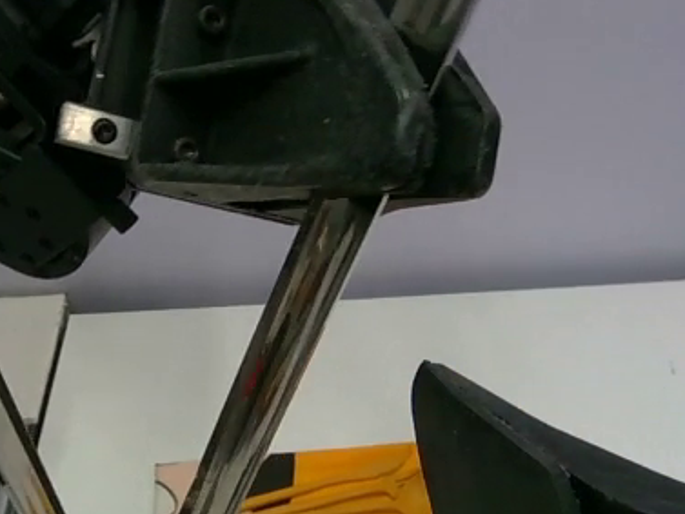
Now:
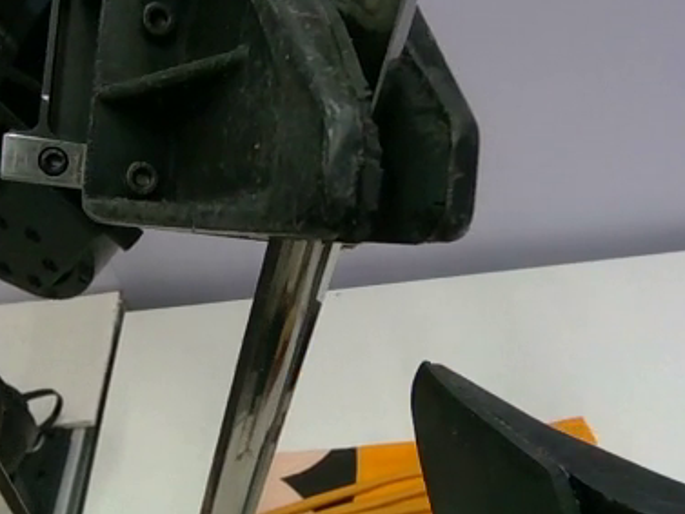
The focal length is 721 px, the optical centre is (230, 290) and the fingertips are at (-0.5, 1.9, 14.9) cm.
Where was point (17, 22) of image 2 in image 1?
[44, 14]
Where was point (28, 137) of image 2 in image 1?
[81, 108]
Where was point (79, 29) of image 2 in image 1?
[129, 23]
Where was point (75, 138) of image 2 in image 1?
[123, 114]
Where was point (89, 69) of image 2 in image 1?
[143, 57]
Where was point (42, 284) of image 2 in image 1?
[35, 262]
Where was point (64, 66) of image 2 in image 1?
[113, 53]
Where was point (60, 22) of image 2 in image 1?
[117, 14]
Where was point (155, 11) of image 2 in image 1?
[210, 14]
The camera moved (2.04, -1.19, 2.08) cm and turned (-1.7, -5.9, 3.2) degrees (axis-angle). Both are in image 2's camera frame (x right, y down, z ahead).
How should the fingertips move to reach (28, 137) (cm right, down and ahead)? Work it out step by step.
Same point in image 1: (81, 108)
Lens distortion: small
Corrected for the turn = (81, 108) rotated by (1.7, 5.9, -3.2) degrees = (146, 95)
Parallax in x = 146 - 28 = 118 px
Pixels from centre = 146 - 230 = -84 px
Depth = (focal length * move right - pixels from centre * move ahead) / parallax = (721 * 2.04 - (-84) * 2.08) / 118 = (1470.84 - (-174.72)) / 118 = 1645.56 / 118 = 13.9 cm
Right of the camera = (x - centre x) * depth / focal length = (28 - 230) * 13.9 / 721 = -3.9 cm
Down from the camera = (y - centre y) * depth / focal length = (137 - 290) * 13.9 / 721 = -2.9 cm
Offset = (right, down, depth) - fingertips = (-3.9, -2.9, 13.9) - (-0.5, 1.9, 14.9) = (-3.4, -4.8, -1.0) cm
Is that point where the fingertips would close? no
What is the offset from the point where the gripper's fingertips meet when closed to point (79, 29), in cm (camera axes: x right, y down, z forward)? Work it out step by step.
Same point in image 1: (129, 23)
Lens distortion: small
Corrected for the turn = (129, 23) rotated by (1.7, 5.9, -3.2) degrees = (188, 5)
Parallax in x = 188 - 79 = 109 px
Pixels from centre = 188 - 230 = -42 px
Depth = (focal length * move right - pixels from centre * move ahead) / parallax = (721 * 2.04 - (-42) * 2.08) / 109 = (1470.84 - (-87.36)) / 109 = 1558.2 / 109 = 14.3 cm
Right of the camera = (x - centre x) * depth / focal length = (79 - 230) * 14.3 / 721 = -3.0 cm
Down from the camera = (y - centre y) * depth / focal length = (29 - 290) * 14.3 / 721 = -5.2 cm
Offset = (right, down, depth) - fingertips = (-3.0, -5.2, 14.3) - (-0.5, 1.9, 14.9) = (-2.5, -7.1, -0.6) cm
Is that point where the fingertips would close? no
